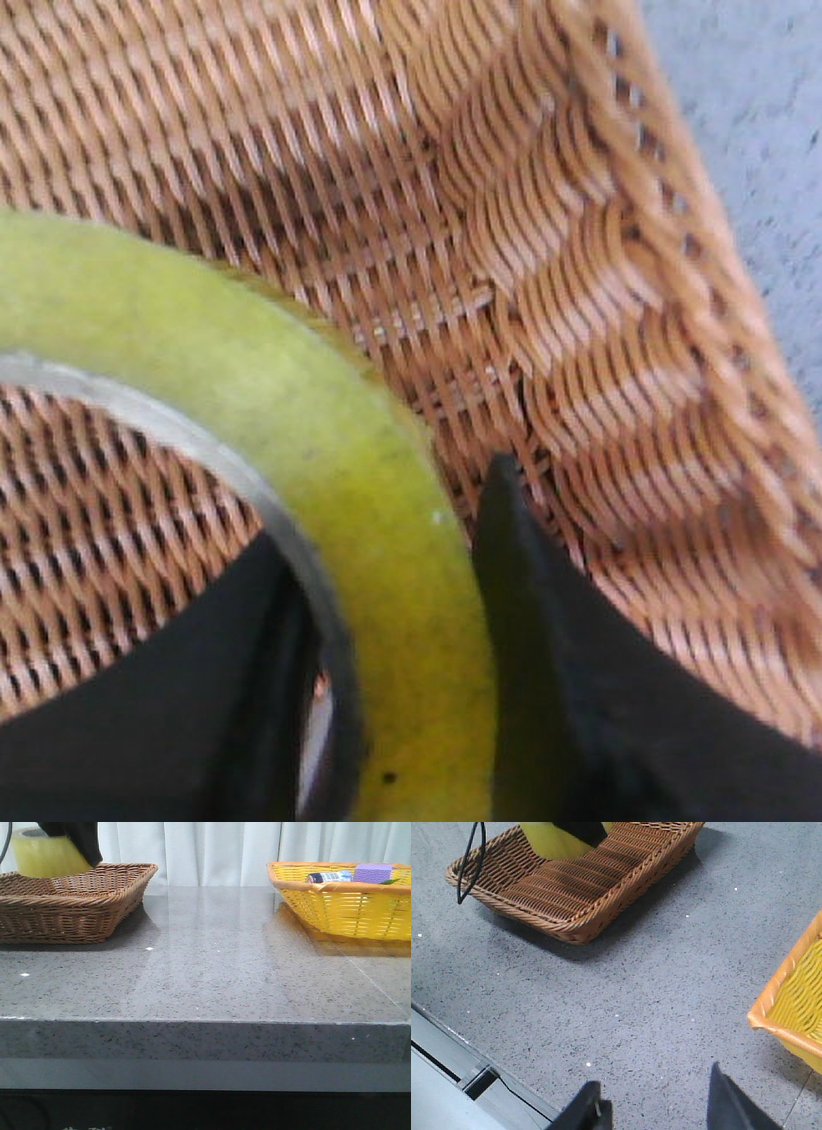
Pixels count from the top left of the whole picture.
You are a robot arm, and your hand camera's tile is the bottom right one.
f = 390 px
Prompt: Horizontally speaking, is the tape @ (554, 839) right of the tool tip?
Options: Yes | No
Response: No

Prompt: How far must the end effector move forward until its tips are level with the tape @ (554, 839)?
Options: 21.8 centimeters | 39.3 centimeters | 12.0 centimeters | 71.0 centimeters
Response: 39.3 centimeters

